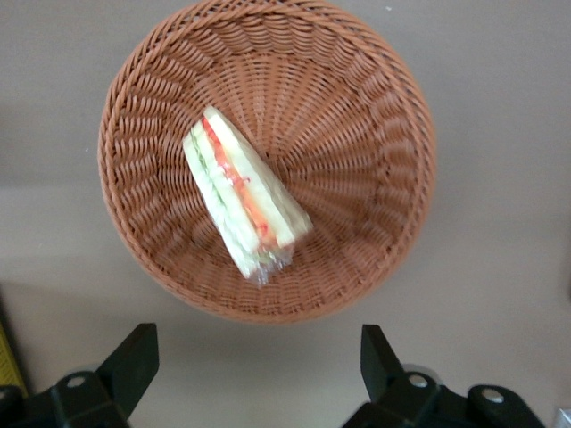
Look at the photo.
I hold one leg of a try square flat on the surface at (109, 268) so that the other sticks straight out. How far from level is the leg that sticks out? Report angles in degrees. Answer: 90 degrees.
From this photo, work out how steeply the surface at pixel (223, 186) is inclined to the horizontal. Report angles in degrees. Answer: 45 degrees.
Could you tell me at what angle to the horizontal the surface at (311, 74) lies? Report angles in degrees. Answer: 14 degrees.
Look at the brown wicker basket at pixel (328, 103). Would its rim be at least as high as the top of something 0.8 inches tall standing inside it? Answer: Yes.
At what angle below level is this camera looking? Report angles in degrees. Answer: 71 degrees.
